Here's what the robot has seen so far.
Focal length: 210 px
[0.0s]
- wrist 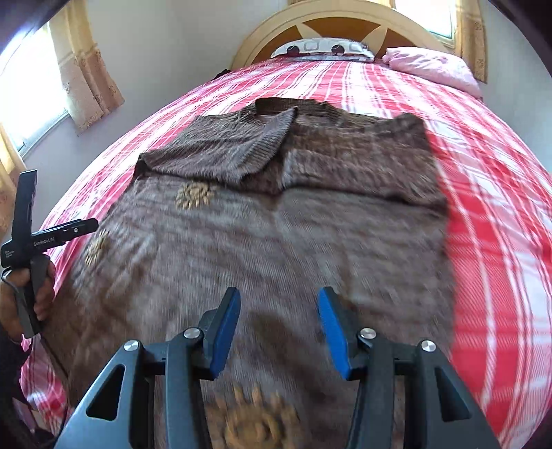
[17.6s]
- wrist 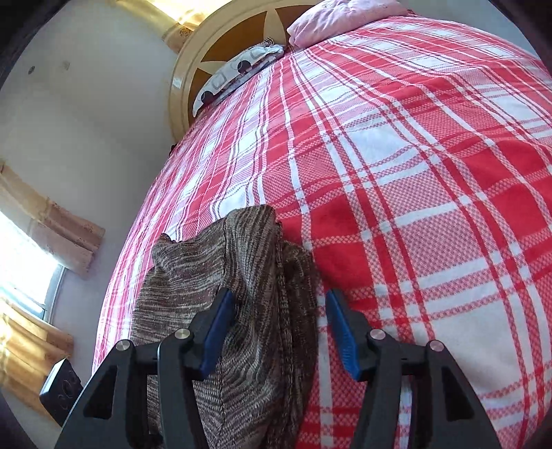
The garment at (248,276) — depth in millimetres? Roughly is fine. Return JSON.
{"estimate_mm": 113}
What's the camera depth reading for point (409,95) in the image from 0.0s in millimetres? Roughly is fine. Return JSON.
{"estimate_mm": 395}
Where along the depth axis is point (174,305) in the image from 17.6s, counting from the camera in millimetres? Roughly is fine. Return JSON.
{"estimate_mm": 152}
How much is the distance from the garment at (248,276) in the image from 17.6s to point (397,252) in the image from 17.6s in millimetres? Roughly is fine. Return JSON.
{"estimate_mm": 82}
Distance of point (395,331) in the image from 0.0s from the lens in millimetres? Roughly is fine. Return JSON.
{"estimate_mm": 95}
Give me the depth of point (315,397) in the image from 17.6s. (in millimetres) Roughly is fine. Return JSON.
{"estimate_mm": 85}
